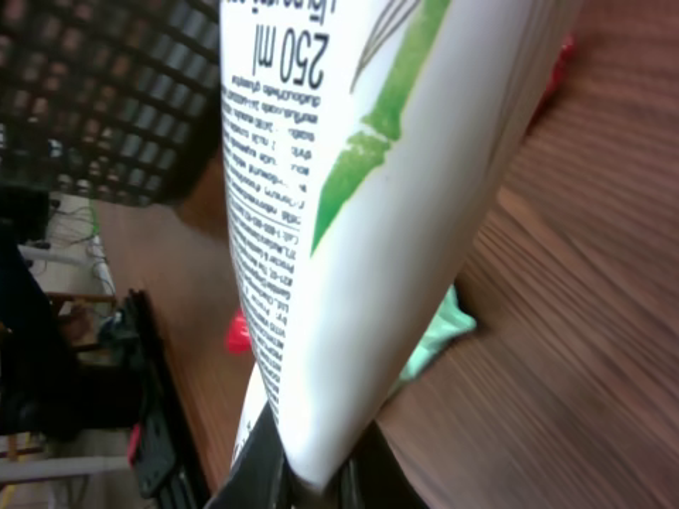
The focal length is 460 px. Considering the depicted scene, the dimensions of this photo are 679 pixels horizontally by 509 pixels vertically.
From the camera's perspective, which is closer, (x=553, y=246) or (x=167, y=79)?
(x=553, y=246)

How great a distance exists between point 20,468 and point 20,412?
1800 millimetres

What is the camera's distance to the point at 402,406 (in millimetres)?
316

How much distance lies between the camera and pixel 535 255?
284 mm

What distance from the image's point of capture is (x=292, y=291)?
62mm

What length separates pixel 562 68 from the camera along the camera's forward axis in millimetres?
302

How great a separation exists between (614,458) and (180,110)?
0.49m

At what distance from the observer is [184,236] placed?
1.814 ft

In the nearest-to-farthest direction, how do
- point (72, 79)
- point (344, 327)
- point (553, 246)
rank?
point (344, 327) < point (553, 246) < point (72, 79)

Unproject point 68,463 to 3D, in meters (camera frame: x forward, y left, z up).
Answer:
(1.831, 1.123, -0.865)

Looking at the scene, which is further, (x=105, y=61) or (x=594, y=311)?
(x=105, y=61)

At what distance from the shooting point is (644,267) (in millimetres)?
247

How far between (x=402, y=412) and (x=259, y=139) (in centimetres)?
28.9

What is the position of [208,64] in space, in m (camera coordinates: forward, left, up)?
(0.488, 0.142, 0.206)

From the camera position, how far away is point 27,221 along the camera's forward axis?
10.817 feet

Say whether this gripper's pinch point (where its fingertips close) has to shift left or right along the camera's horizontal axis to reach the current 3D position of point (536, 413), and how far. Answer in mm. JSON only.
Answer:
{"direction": "right", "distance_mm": 116}

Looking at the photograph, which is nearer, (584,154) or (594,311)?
(594,311)

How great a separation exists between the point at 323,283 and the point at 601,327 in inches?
9.55

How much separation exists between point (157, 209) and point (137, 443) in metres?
0.30

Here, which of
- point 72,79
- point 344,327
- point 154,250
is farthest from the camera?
point 154,250

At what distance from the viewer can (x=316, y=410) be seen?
6.6 centimetres

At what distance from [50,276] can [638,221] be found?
3671mm

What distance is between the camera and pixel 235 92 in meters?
0.06

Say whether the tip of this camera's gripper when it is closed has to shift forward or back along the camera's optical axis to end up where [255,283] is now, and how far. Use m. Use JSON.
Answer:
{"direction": "back", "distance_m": 0.028}

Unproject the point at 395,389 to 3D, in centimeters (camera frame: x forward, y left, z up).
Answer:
(32.2, -3.8, -9.4)

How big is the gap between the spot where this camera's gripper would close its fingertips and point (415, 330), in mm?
41

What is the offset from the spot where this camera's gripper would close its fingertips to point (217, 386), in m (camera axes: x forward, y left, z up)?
(0.352, 0.116, -0.096)
